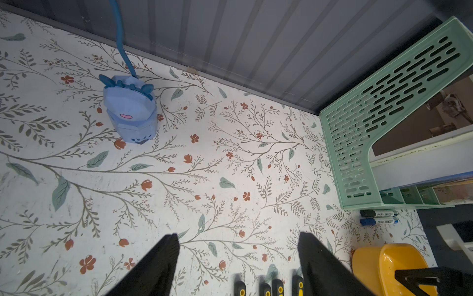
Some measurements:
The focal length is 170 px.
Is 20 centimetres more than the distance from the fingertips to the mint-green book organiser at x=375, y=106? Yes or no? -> no
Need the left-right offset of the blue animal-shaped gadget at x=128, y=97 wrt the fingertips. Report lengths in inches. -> left: 4.9 inches
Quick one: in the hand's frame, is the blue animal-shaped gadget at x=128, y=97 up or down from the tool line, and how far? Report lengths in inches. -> up: 2.0 inches
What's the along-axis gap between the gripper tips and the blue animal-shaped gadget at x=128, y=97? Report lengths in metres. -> 0.134 metres
